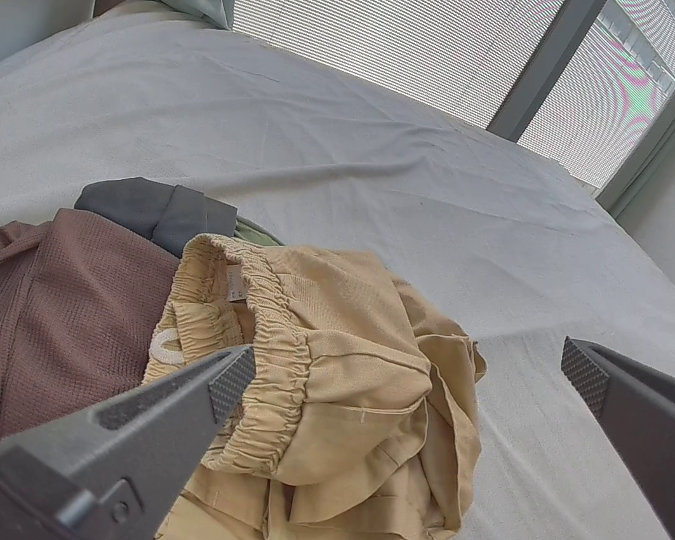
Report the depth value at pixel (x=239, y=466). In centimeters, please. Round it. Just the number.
16
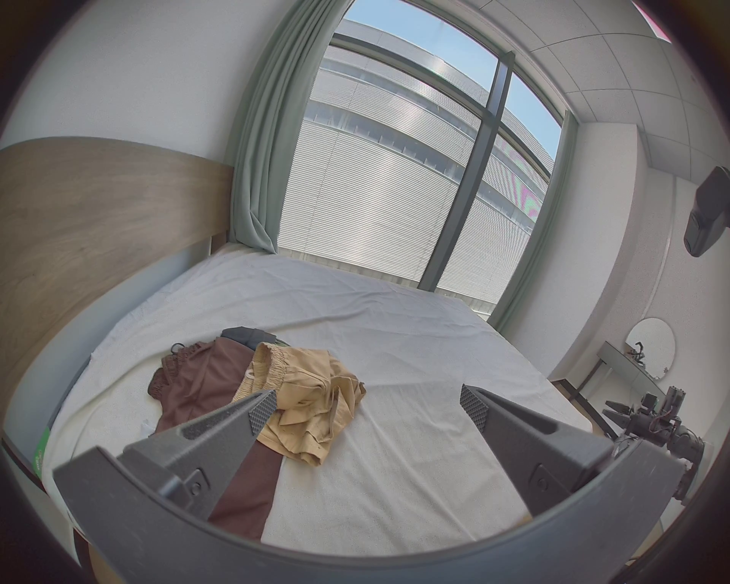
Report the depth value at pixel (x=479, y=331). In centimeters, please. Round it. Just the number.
117
